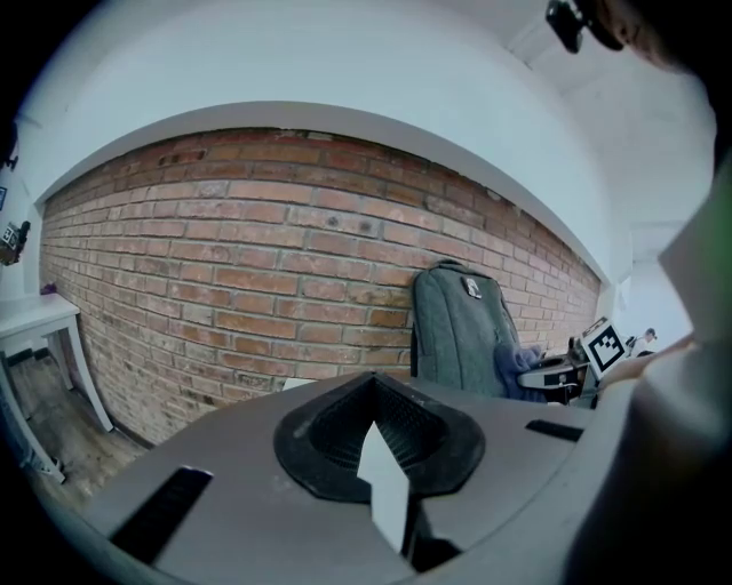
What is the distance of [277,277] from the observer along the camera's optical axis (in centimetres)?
39.8

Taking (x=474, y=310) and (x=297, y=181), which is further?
(x=297, y=181)

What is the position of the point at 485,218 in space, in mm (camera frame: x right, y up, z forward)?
(405, 249, 503)

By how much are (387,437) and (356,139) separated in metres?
0.601

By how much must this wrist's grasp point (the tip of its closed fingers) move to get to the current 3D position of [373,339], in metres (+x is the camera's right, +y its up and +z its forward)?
(0.006, -0.085, 0.357)

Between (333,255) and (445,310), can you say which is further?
(333,255)

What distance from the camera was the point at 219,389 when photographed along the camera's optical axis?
0.388 m

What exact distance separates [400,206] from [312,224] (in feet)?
0.790

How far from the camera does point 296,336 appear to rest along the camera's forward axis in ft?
1.387

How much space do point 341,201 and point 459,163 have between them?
34.3 cm

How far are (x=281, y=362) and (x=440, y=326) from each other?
41.2cm

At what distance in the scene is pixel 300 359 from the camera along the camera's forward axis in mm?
431

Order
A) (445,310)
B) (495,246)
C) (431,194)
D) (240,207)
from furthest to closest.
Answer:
(495,246) > (431,194) > (240,207) > (445,310)

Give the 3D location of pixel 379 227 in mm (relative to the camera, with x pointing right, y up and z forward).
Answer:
(28, 165, 437)

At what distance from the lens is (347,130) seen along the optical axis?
1.080ft

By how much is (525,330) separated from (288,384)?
95.9 cm

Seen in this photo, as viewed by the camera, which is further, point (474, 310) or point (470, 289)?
point (470, 289)

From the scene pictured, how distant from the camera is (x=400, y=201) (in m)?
0.439

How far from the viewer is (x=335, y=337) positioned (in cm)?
44.4

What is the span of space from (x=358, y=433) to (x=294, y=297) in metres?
0.379

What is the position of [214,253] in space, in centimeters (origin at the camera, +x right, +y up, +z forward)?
(-40.2, 9.8, 35.6)

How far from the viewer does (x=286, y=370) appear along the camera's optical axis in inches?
16.76

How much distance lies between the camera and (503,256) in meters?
0.538

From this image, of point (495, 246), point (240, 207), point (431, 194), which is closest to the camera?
point (240, 207)

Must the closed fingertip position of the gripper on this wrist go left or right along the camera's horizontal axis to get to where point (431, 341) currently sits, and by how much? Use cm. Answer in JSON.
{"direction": "right", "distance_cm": 10.7}

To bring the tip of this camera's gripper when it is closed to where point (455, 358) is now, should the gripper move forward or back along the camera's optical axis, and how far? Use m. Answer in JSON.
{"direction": "forward", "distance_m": 0.156}

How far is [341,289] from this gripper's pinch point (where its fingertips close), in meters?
0.338
